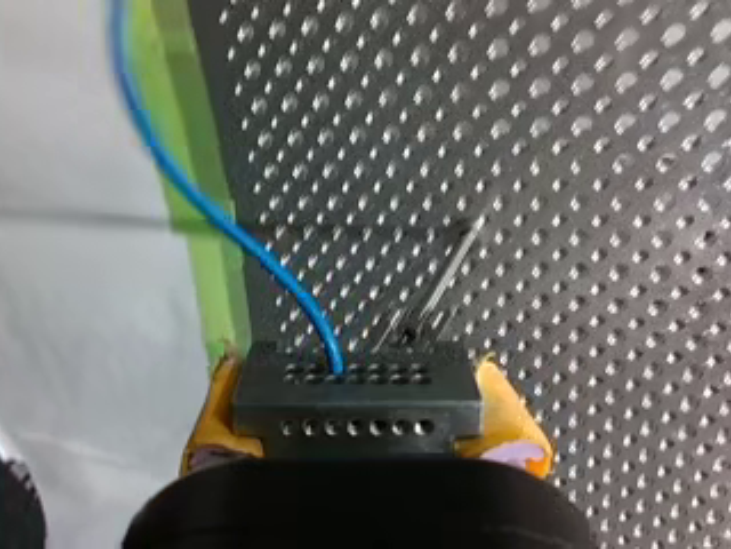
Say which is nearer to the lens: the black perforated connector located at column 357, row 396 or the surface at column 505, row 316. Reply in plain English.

For the black perforated connector located at column 357, row 396 versus the surface at column 505, row 316, closer to the camera is the black perforated connector located at column 357, row 396.

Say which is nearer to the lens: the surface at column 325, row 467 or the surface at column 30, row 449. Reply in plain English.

For the surface at column 325, row 467 versus the surface at column 30, row 449, closer to the camera is the surface at column 325, row 467.

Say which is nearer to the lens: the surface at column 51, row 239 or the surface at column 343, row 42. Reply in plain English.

For the surface at column 51, row 239 versus the surface at column 343, row 42, closer to the camera is the surface at column 343, row 42.

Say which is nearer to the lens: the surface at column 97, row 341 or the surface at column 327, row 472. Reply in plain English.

For the surface at column 97, row 341 versus the surface at column 327, row 472, closer to the camera is the surface at column 327, row 472.

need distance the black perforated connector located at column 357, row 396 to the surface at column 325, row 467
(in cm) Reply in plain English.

The direct distance between the black perforated connector located at column 357, row 396 and the surface at column 325, row 467 works out to 2.9 cm.

